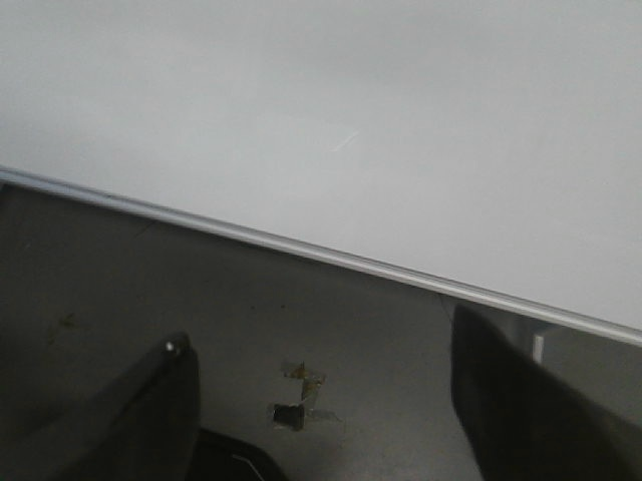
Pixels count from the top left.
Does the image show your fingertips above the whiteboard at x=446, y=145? No.
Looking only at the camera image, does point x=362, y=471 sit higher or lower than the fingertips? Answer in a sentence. In the camera image, point x=362, y=471 appears lower than the fingertips.
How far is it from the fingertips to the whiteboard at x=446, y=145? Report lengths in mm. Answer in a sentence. The gap between the jaw tips and the whiteboard at x=446, y=145 is about 272 mm.
